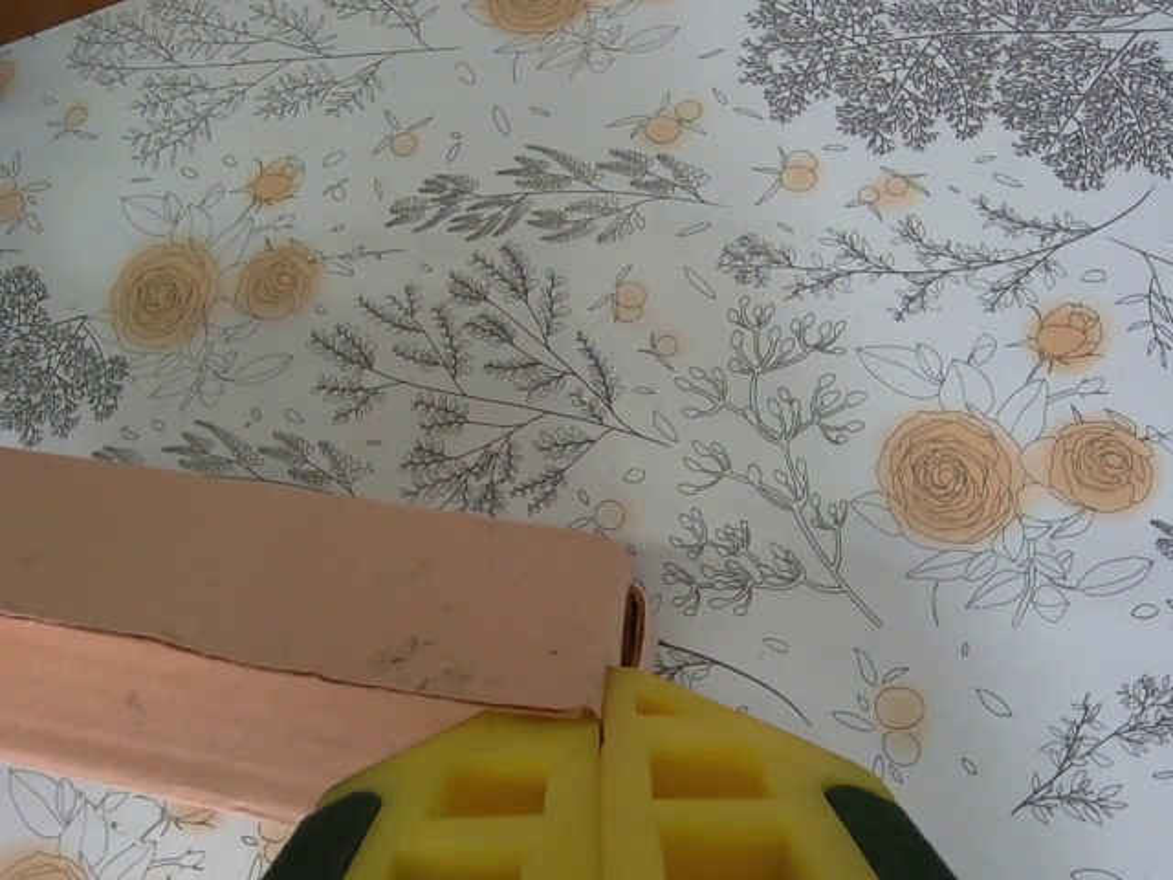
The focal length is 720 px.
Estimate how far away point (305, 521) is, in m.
0.116
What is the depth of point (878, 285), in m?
0.218
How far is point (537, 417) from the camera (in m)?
0.221
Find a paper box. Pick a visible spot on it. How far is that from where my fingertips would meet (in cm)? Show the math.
Where the fingertips would meet: at (601, 712), depth ≈ 9.3 cm
Paper box: at (222, 642), depth ≈ 9.8 cm
Forward = object depth - fingertip depth = 9.8 - 9.3 = 0.5 cm
Right of the fingertips ≈ -5.2 cm
Down from the fingertips ≈ -0.8 cm
Total distance = √(forward² + right² + down²) = √(0.5² + (-5.2)² + (-0.8)²) = 5.3 cm
